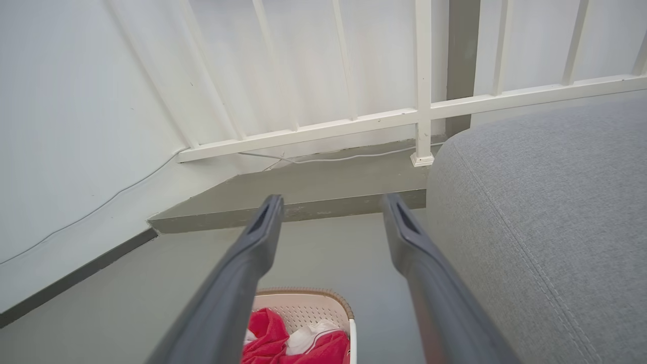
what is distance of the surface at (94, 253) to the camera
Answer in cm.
84.9 centimetres

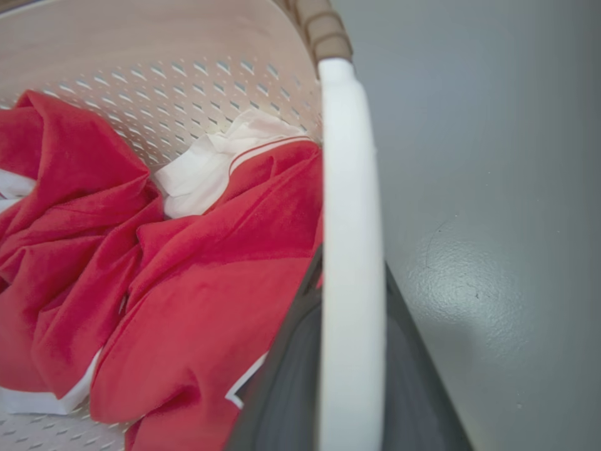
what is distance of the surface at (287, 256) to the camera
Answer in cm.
18.4 centimetres

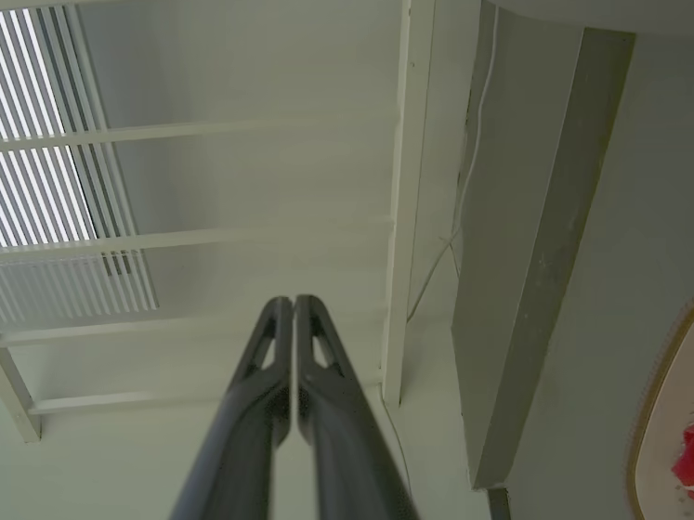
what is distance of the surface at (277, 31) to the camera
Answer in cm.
90.1 centimetres

